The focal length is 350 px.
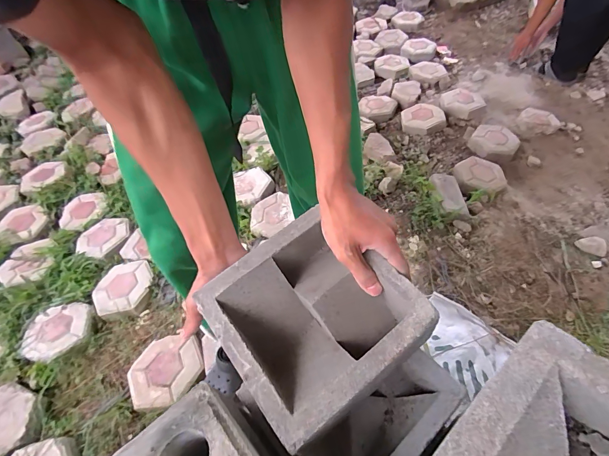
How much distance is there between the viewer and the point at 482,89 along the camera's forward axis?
1.701m

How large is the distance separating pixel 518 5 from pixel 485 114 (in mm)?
1127

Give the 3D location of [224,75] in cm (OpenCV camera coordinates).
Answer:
(-10.2, -20.1, 46.7)

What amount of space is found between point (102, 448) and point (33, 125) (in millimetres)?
1813

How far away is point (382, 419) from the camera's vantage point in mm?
415

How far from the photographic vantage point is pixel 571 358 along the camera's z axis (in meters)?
0.200

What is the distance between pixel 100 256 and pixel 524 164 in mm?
1781

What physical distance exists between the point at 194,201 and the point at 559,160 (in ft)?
5.608

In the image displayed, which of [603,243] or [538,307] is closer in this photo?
[538,307]

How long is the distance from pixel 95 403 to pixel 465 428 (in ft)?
3.757

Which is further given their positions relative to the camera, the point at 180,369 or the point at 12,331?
the point at 12,331

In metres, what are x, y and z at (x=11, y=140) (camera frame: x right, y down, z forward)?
(-1.512, -0.459, 1.963)

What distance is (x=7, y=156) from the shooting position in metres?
1.851

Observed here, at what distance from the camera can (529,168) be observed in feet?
4.687

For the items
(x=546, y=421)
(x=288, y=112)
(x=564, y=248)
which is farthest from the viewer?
(x=564, y=248)

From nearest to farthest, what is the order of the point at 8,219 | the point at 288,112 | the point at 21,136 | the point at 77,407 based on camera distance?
the point at 288,112 < the point at 77,407 < the point at 8,219 < the point at 21,136

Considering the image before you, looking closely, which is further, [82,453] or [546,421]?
[82,453]

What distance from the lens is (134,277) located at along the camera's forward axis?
50.17 inches

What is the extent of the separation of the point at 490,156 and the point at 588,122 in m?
0.644

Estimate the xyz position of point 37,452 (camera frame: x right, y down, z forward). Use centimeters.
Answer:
(-66.7, 56.8, 94.5)

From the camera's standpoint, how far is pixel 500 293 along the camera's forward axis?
1012mm

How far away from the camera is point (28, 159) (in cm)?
182.0

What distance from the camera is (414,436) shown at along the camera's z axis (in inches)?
14.64
